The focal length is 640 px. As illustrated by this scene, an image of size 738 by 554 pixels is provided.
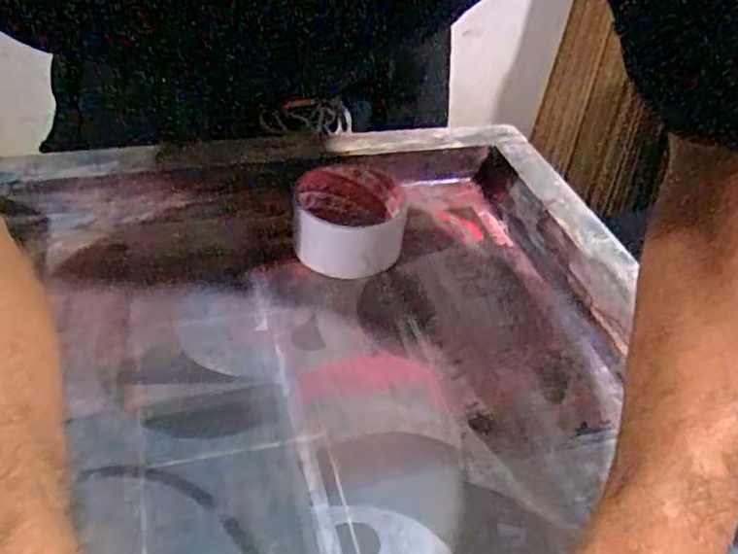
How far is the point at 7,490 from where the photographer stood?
238 mm

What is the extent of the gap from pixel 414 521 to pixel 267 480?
79mm

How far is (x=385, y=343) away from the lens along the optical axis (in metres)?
0.411

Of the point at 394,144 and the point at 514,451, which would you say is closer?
the point at 514,451

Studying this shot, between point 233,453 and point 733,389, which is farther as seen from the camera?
point 233,453

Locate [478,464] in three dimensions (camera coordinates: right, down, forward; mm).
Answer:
(60, 103, 354)

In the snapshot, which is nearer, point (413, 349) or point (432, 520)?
point (432, 520)

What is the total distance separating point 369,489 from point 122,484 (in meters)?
0.127

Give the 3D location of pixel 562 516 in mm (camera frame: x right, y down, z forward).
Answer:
(102, 126, 338)

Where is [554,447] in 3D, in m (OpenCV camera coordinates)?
(0.106, 0.098, 0.368)

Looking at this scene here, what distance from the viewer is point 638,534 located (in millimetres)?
241

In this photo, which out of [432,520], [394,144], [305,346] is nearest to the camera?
[432,520]

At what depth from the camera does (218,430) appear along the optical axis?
35.6cm

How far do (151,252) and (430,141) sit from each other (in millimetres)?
245

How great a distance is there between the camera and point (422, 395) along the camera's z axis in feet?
1.264

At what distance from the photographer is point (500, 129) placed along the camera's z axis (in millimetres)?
570

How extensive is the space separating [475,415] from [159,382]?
0.612 feet

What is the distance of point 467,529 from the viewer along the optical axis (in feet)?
1.074

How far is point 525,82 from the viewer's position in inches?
70.46

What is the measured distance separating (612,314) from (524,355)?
0.221 ft

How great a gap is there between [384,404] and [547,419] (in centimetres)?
9.7

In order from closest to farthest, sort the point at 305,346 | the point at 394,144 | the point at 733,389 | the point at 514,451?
the point at 733,389 → the point at 514,451 → the point at 305,346 → the point at 394,144

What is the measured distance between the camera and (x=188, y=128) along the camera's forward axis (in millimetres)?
552
